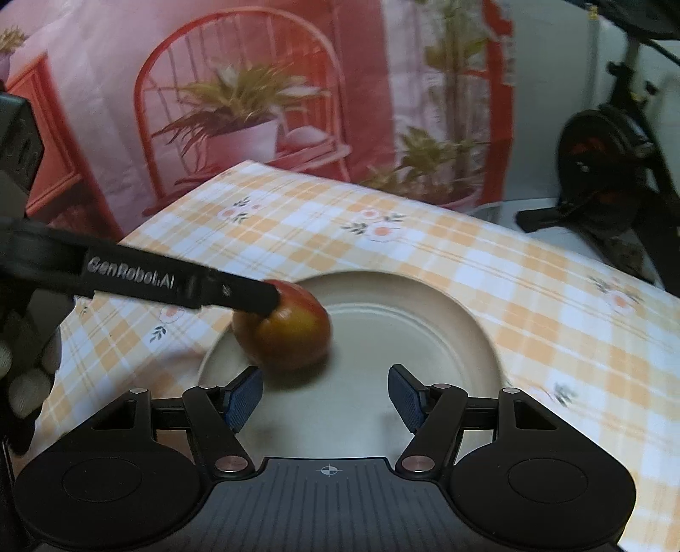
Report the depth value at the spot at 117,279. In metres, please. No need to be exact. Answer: 0.09
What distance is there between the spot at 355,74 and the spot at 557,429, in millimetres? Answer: 673
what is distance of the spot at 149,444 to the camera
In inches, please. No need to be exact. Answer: 2
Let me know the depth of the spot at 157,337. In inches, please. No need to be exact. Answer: 11
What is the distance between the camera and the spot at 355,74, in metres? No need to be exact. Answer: 0.53
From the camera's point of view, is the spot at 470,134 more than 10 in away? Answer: yes
